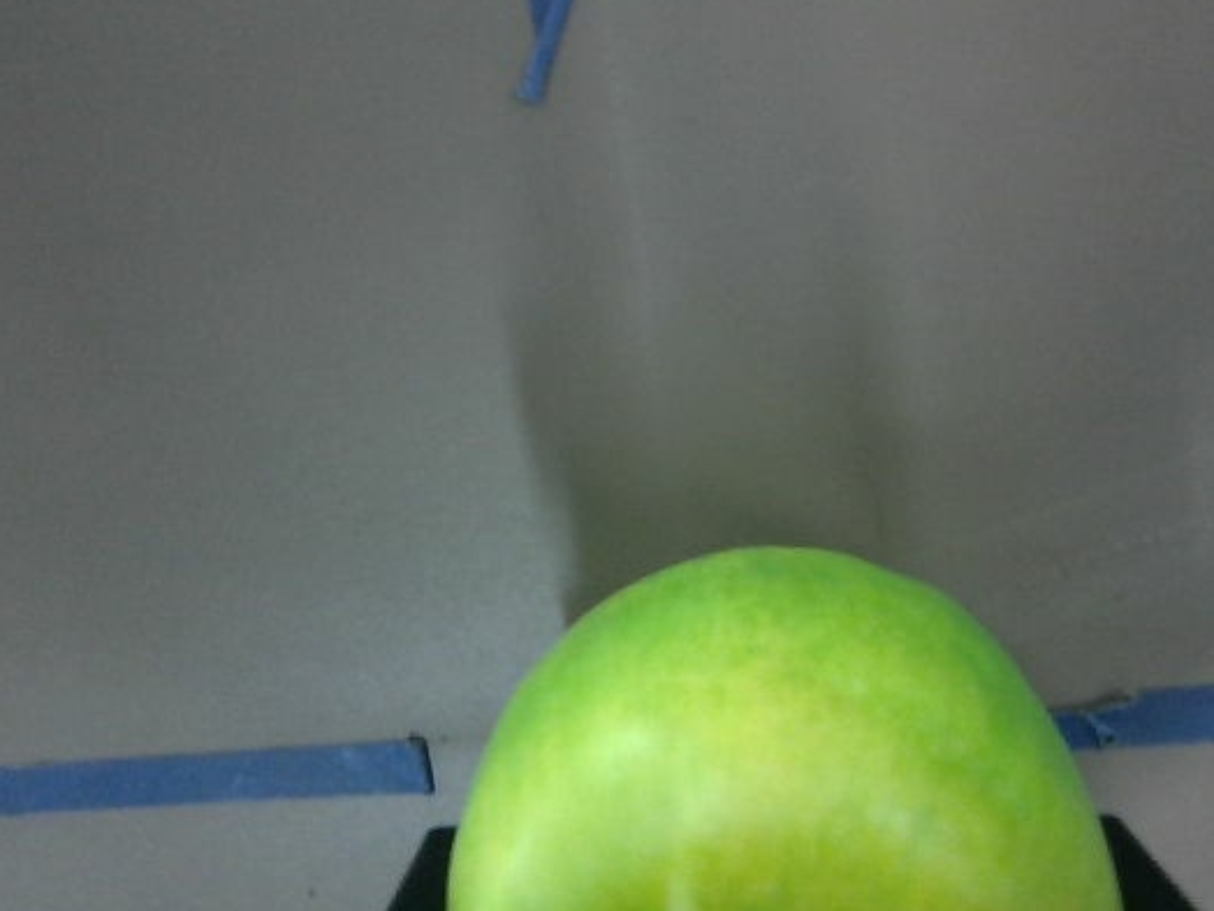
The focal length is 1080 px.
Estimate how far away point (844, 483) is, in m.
0.15
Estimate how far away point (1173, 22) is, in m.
0.13
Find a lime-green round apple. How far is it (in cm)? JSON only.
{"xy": [779, 793], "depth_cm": 11.8}
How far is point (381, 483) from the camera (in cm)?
16.4
